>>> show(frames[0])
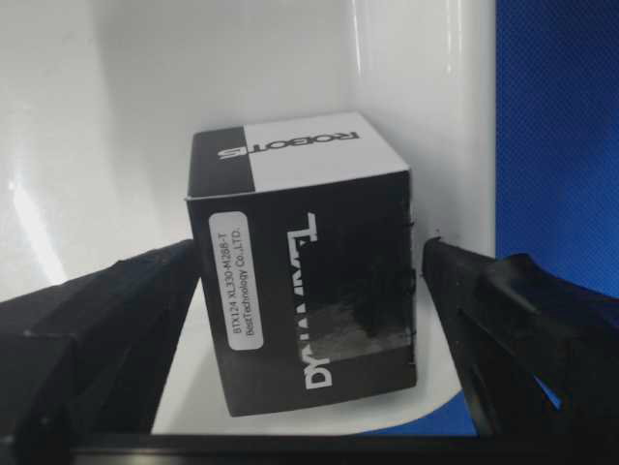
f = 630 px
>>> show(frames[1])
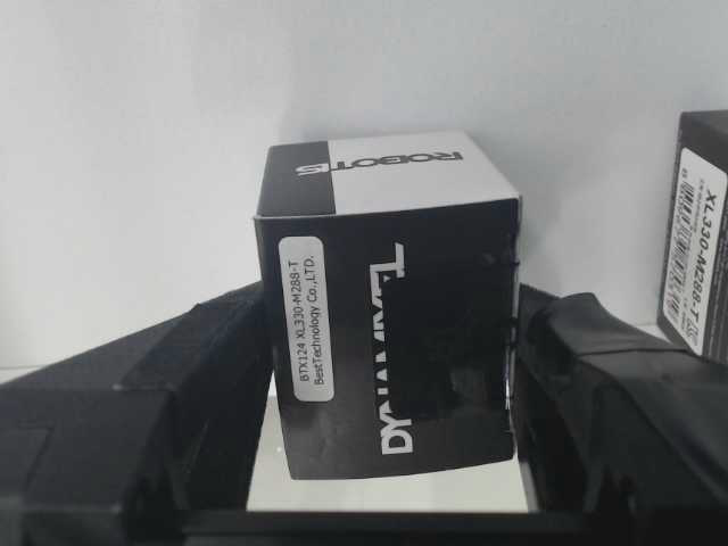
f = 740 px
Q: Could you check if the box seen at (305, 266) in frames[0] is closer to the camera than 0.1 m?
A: no
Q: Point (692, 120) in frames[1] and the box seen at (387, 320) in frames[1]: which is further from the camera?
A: Point (692, 120) in frames[1] lies farther out.
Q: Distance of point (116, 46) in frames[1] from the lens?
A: I'd estimate 0.171 m.
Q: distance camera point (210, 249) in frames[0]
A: The camera is 0.131 m from point (210, 249) in frames[0].
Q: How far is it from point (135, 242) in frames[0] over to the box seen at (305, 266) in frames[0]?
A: Just about 0.072 m.
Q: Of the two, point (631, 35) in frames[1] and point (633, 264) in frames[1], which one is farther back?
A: point (633, 264) in frames[1]
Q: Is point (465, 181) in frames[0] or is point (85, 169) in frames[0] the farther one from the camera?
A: I'd go with point (85, 169) in frames[0].
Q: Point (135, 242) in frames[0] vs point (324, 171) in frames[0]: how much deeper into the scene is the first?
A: Something like 0.052 m.
